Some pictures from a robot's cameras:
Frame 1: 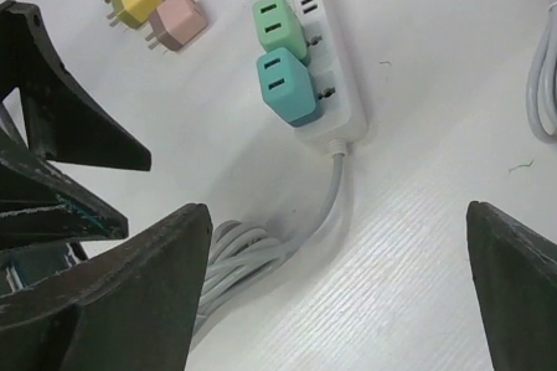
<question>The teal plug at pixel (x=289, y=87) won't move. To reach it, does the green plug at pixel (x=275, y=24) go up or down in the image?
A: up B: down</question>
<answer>B</answer>
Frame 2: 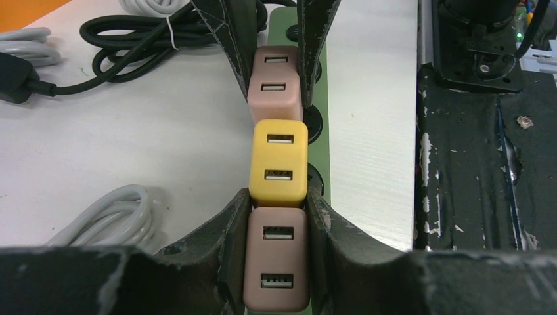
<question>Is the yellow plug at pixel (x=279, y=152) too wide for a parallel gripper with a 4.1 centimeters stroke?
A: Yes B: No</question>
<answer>B</answer>
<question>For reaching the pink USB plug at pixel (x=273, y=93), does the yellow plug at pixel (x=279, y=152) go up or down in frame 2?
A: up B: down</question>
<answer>A</answer>
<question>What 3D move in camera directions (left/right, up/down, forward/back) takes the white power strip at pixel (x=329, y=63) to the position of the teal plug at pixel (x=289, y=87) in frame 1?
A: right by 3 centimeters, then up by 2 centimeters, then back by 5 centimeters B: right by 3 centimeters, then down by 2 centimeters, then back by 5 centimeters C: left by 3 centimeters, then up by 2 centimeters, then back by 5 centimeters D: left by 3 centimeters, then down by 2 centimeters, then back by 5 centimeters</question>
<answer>D</answer>
